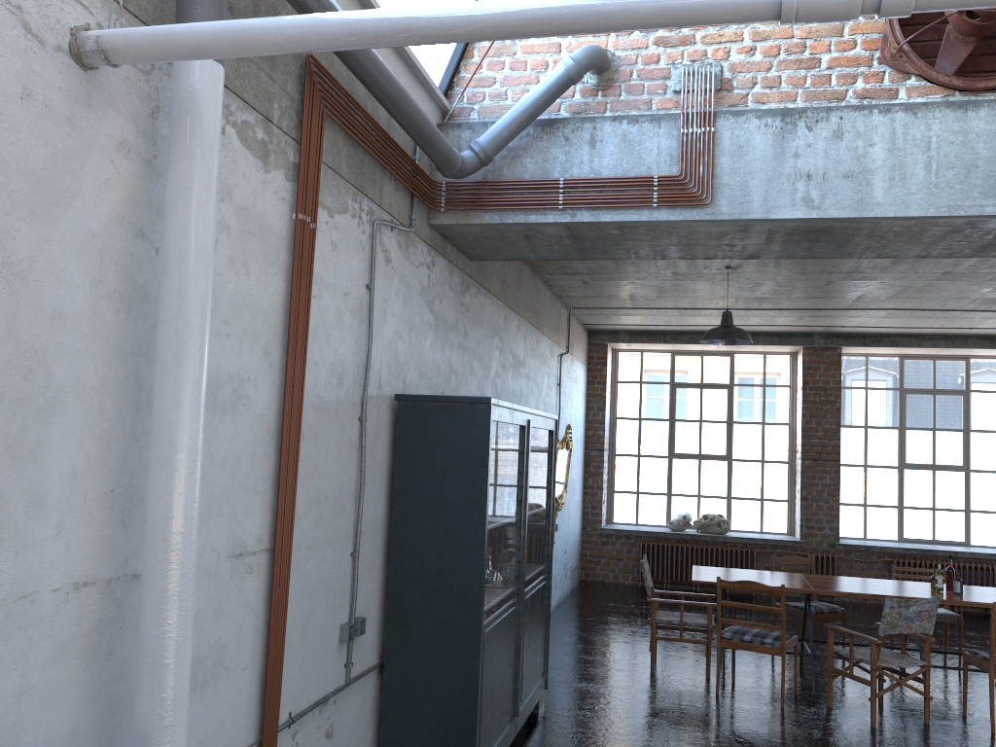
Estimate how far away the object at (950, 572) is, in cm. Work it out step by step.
Opposite edges: (949, 555), (949, 593)
Actual size ~ 34.2 cm
Size in pixels = 593 - 555 = 38 px
Focal length ~ 860 px
Depth = focal length * actual size / size in pixels = 860 * 34.2 / 38 = 774.0 cm
